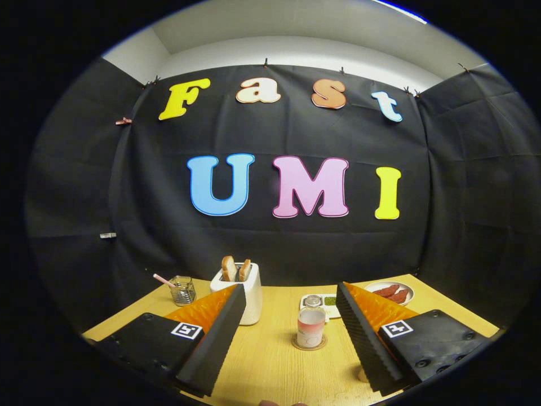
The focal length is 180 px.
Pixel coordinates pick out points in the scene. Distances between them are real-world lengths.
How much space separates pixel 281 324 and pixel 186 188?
69.1 centimetres

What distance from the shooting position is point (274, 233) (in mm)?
753

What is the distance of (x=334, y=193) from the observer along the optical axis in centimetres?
76.2

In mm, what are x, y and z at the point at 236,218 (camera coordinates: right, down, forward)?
(-142, 72, 752)

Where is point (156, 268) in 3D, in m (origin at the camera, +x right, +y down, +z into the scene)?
(-0.580, 0.359, 0.740)

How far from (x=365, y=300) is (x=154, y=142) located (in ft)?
3.329

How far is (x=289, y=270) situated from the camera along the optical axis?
75.3 centimetres

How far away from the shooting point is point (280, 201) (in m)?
0.754

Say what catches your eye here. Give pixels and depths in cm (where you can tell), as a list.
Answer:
- matching marker tag [397,328]: 5.0 cm
- small white rectangular dish [327,302]: 52.0 cm
- black cloth wall [469,215]
- small clear glass cup [183,290]
- white two-slot toaster [249,296]: 39.4 cm
- white round plate [376,286]: 55.7 cm

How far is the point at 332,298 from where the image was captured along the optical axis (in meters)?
0.539

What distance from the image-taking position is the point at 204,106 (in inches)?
29.78

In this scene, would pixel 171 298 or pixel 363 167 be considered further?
pixel 363 167

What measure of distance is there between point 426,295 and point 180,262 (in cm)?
105.3

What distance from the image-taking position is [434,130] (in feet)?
2.393

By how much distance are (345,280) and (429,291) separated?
1.365ft

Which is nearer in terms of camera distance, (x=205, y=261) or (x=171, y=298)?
(x=171, y=298)

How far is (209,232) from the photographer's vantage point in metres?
0.749
